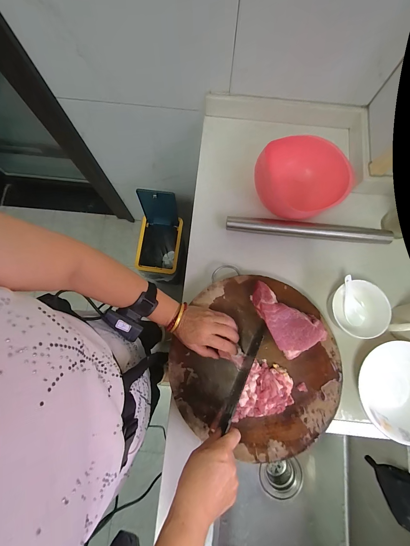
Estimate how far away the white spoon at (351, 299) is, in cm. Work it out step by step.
Edges: (348, 274), (356, 326)
Real size across the line of sight ≈ 11.1 cm
Size in pixels = √((356 - 348)² + (326 - 274)²) = 53 px
Focal length ≈ 230 px
Depth = focal length × real size / size in pixels = 230 × 11.1 / 53 = 48.2 cm
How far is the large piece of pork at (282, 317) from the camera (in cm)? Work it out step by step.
Edges: (258, 280), (302, 352)
Real size across the line of sight ≈ 16.7 cm
Size in pixels = √((302 - 258)² + (352 - 280)²) = 84 px
Depth = focal length × real size / size in pixels = 230 × 16.7 / 84 = 45.7 cm
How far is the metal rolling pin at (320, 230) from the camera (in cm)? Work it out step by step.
Edges: (226, 223), (394, 238)
Real size across the line of sight ≈ 39.3 cm
Size in pixels = √((394 - 226)² + (238 - 223)²) = 169 px
Depth = focal length × real size / size in pixels = 230 × 39.3 / 169 = 53.5 cm
